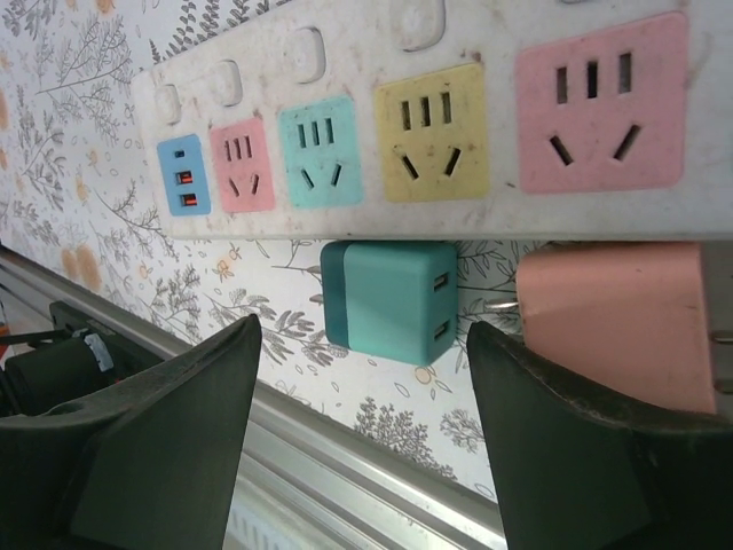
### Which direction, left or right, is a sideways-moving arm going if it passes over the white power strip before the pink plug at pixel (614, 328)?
right

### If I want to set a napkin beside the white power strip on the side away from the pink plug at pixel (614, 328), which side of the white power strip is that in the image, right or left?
left

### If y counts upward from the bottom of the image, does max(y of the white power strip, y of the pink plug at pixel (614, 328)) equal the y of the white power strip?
yes

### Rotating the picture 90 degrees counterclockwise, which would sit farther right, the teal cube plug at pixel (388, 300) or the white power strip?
the teal cube plug

